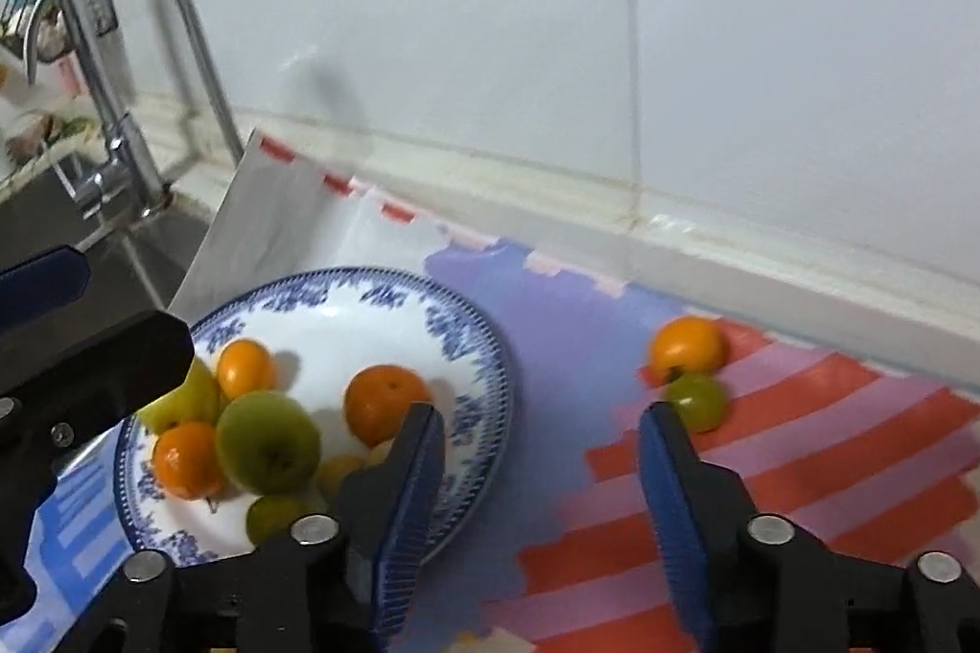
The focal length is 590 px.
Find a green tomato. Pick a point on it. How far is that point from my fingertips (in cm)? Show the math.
Where the fingertips would meet: at (545, 422), depth ≈ 12.9 cm
Green tomato: at (700, 397), depth ≈ 24.6 cm
Forward = object depth - fingertip depth = 24.6 - 12.9 = 11.7 cm
Right of the fingertips ≈ 6.8 cm
Down from the fingertips ≈ 2.3 cm
Total distance = √(forward² + right² + down²) = √(11.7² + 6.8² + 2.3²) = 13.7 cm
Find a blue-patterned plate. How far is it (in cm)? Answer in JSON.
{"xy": [327, 324], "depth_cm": 33.0}
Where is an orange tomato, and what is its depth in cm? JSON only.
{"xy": [246, 367], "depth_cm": 27.9}
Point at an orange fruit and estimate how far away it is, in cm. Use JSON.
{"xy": [380, 393], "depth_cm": 24.7}
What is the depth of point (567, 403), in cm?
27.8
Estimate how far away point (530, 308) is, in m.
0.326
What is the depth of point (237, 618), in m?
0.062
